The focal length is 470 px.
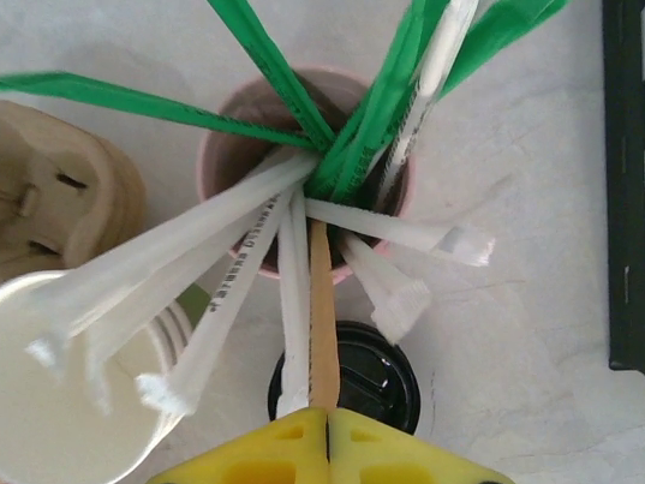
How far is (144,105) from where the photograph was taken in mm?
166

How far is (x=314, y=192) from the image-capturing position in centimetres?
25.1

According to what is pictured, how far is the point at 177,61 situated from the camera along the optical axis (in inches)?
12.70

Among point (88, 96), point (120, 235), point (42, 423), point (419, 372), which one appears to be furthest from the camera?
point (419, 372)

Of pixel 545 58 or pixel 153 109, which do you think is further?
pixel 545 58

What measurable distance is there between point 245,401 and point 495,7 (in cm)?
27.5

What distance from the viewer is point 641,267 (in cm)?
27.3

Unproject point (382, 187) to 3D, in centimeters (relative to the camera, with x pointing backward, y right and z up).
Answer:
(-22.2, 2.8, 2.5)

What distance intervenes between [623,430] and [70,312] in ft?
1.13

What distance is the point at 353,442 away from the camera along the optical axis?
0.07 m

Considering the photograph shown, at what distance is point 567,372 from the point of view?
31.2 centimetres

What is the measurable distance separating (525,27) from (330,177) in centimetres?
12.4

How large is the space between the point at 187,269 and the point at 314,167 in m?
0.10

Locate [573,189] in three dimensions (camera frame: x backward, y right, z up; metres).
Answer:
(-0.312, 0.166, 0.035)

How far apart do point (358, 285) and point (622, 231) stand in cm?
16.8

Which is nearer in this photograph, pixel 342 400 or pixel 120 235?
pixel 120 235

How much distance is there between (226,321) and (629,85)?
271 mm

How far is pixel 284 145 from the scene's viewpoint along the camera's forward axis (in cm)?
24.8

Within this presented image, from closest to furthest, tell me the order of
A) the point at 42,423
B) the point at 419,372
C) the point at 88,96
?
1. the point at 88,96
2. the point at 42,423
3. the point at 419,372

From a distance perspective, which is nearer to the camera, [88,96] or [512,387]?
[88,96]

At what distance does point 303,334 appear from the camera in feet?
0.53

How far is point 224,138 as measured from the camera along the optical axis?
21.4 cm

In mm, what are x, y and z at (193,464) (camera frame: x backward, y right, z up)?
(-67, -19, -32)
